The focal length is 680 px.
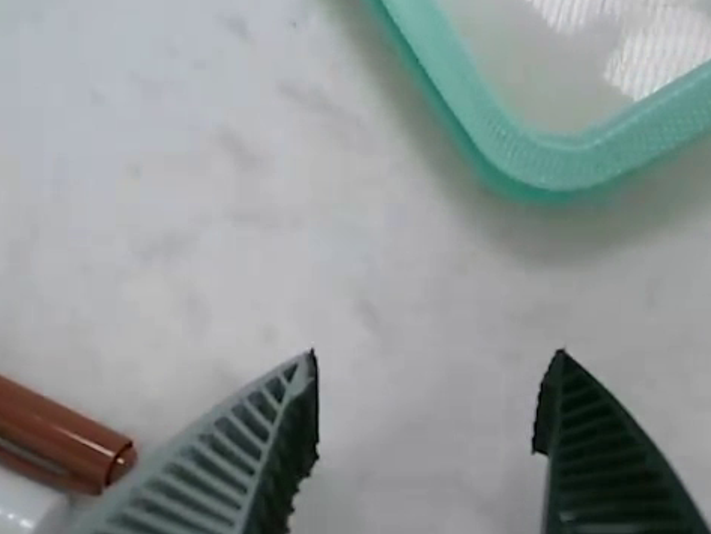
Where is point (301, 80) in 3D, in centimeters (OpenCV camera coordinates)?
(-1.4, -4.7, 17.1)

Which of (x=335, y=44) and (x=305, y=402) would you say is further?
(x=335, y=44)

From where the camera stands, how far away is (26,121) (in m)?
0.183

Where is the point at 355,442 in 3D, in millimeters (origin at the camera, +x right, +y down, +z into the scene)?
(0, 40, 154)

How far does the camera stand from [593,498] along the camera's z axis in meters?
0.092

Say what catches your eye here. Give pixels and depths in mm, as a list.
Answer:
- brown marker (42, 423): 152 mm

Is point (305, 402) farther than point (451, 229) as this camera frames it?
No

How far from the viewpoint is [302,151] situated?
168 mm

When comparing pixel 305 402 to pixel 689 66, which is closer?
pixel 305 402

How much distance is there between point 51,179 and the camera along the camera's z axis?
0.179 m

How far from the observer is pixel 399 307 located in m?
0.157

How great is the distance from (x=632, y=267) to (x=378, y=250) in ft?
0.187

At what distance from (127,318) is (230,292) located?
0.027 m

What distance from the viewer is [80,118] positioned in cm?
18.0

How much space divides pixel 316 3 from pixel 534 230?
0.081 m

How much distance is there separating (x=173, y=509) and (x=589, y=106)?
125 millimetres

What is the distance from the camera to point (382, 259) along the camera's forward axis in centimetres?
16.0

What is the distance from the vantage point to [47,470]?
15.3cm
